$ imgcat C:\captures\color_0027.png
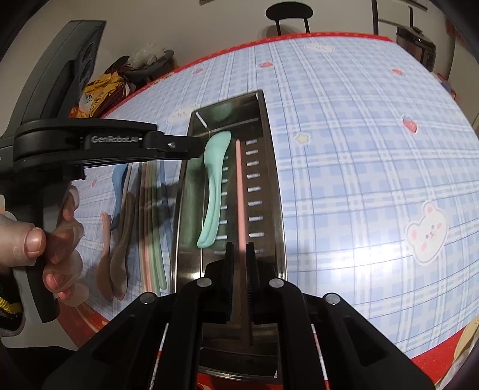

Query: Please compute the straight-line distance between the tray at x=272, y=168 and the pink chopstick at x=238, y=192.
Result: 2.2 inches
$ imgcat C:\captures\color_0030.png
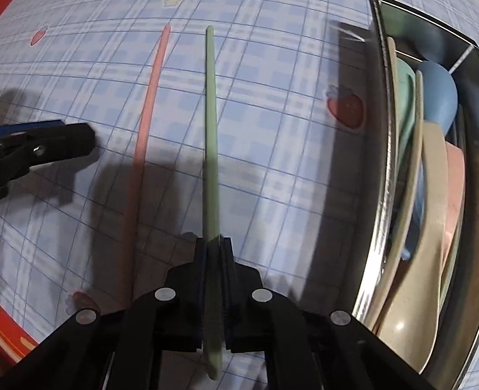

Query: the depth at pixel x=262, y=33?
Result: 6.1 inches
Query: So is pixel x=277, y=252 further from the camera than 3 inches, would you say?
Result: yes
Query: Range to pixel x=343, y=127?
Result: 5.5 inches
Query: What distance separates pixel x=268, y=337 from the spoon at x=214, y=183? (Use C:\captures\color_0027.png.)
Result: 6.5 inches
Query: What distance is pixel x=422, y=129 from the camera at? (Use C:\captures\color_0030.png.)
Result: 4.3 inches
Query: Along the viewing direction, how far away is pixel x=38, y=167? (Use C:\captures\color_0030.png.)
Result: 6.0 inches
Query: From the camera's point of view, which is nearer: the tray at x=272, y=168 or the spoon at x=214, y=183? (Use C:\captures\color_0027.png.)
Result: the tray
